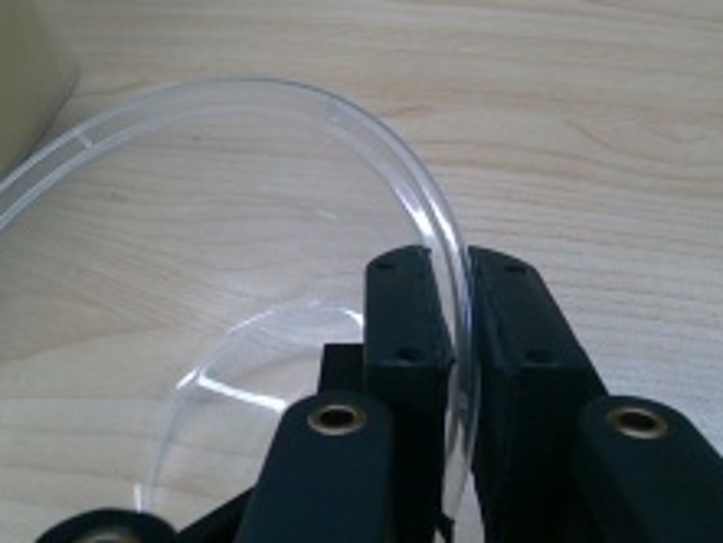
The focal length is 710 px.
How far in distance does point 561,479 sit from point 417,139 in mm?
165

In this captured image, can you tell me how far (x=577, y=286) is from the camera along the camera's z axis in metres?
0.188

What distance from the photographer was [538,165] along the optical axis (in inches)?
8.41

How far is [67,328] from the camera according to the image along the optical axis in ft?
0.706

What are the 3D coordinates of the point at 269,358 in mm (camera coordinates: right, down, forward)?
(-25, 24, 196)

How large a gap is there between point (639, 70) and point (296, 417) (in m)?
0.200

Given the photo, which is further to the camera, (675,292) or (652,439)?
(675,292)

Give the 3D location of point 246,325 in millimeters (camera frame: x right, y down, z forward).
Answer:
(-32, 15, 204)

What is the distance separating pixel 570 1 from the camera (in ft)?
0.827

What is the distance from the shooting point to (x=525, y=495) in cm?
7.8

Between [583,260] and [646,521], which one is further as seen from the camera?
[583,260]

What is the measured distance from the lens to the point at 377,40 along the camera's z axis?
26.1 centimetres

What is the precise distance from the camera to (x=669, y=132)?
210 mm

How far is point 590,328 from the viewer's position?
181 millimetres

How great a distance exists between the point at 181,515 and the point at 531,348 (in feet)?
0.421

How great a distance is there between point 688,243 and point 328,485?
158 millimetres

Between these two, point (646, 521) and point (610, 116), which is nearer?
point (646, 521)

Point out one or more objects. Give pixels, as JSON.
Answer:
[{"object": "clear round plastic bowl", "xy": [135, 358]}]
